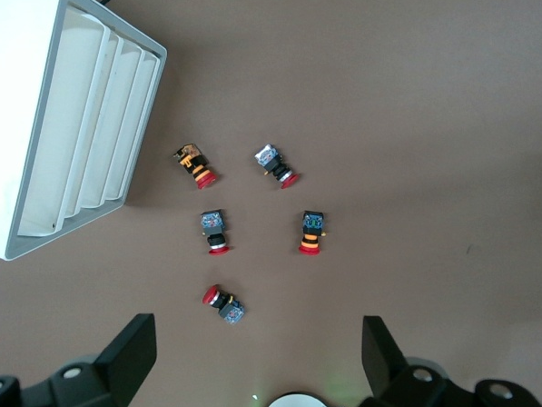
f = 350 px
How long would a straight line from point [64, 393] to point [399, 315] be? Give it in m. 0.684
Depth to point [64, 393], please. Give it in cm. 9.9
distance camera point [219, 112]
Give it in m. 0.614
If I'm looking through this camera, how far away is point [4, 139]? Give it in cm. 34.6
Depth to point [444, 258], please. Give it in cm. 65.8
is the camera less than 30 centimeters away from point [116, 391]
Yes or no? Yes
